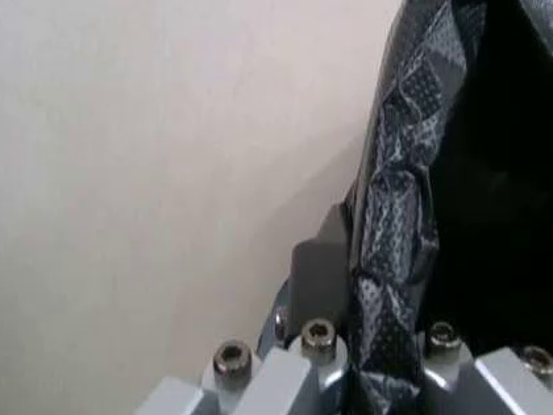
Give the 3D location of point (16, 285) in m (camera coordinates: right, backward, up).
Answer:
(-0.253, -0.439, -0.058)

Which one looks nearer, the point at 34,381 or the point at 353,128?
the point at 353,128

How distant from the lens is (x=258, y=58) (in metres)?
0.369

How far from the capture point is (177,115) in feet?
1.264

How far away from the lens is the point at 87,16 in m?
0.362

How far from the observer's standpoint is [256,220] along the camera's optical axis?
0.415 m

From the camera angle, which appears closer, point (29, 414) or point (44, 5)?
point (44, 5)

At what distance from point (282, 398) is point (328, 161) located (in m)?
0.329

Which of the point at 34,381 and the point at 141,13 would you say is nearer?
the point at 141,13

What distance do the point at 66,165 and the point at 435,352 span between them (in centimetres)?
38.5

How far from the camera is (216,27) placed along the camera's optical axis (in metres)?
0.362

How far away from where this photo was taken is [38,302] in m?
0.445

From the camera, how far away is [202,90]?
378mm

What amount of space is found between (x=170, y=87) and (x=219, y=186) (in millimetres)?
77

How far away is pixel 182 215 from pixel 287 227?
100 millimetres

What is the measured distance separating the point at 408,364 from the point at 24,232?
1.391 ft

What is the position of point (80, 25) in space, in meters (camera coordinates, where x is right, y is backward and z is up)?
(-0.156, -0.364, 0.109)

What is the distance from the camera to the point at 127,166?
0.400 metres

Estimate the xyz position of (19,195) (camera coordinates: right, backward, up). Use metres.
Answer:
(-0.232, -0.410, 0.007)

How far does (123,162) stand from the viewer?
0.399 metres

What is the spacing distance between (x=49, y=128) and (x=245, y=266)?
195 mm
